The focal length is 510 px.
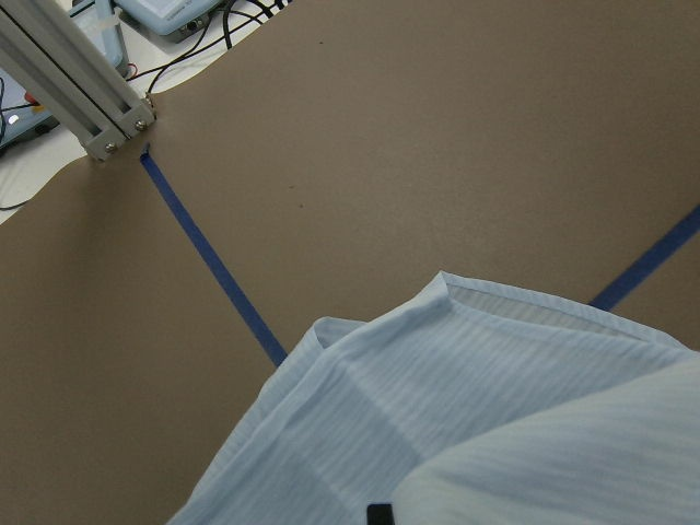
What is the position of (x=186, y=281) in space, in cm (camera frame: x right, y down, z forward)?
(-11.8, 1.5, 36.3)

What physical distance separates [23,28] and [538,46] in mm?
373

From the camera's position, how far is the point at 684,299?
0.253 m

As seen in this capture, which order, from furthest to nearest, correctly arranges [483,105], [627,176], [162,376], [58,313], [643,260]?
[58,313] → [483,105] → [162,376] → [627,176] → [643,260]

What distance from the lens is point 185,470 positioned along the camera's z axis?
29.2cm

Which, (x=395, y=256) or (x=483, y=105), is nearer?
(x=395, y=256)

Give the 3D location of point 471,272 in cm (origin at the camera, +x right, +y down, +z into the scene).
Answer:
(7.1, 0.7, 29.7)

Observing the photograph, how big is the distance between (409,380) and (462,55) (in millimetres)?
256

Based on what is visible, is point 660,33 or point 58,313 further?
point 58,313

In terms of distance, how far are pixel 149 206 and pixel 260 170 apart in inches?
3.94

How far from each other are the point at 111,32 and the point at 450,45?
564 mm

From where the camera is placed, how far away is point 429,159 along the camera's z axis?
349 mm

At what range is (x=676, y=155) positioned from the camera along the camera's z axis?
293 millimetres

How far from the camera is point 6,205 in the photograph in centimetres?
66.4

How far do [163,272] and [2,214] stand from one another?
42.8 cm

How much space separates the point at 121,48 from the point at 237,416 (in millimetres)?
634

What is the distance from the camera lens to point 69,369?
1.170 feet

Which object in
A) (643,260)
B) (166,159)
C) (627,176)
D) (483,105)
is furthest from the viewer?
(166,159)

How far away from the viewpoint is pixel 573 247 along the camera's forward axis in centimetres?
28.5

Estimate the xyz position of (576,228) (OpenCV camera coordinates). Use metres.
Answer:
(0.129, -0.019, 0.290)

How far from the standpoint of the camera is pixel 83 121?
0.425m

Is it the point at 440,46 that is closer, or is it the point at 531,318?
the point at 531,318

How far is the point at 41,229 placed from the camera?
1.455 ft
